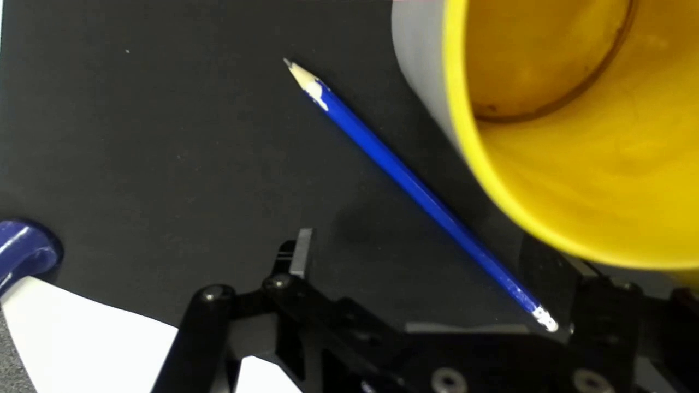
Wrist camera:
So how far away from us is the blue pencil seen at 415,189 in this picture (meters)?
0.16 m.

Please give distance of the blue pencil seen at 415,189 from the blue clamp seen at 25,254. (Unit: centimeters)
18 cm.

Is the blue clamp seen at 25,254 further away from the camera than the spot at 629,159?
Yes.

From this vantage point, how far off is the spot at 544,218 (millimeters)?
65 mm.

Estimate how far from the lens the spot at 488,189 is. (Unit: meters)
0.06 m.

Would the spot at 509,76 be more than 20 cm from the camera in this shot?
No.

